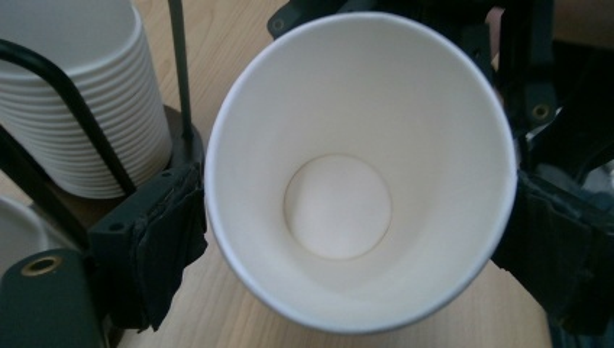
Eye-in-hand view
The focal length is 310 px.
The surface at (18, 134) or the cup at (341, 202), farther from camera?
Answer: the surface at (18, 134)
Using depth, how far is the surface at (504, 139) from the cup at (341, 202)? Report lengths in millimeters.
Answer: about 60mm
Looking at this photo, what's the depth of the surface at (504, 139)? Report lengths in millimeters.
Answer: about 70mm
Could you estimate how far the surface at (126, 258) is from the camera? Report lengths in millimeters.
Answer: about 60mm
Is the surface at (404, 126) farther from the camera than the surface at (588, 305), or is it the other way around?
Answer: the surface at (404, 126)
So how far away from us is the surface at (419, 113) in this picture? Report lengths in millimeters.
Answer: about 90mm
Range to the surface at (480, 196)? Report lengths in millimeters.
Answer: about 77mm
